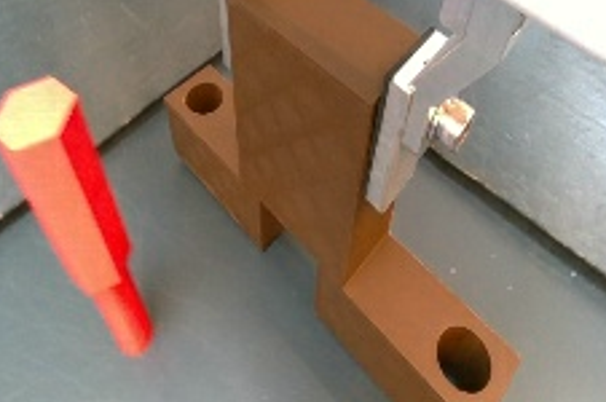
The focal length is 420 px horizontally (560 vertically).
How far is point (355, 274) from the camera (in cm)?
17.8
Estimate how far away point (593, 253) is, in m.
0.192
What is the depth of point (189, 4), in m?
0.272
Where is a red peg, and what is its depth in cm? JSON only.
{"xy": [41, 132], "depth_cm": 11.0}
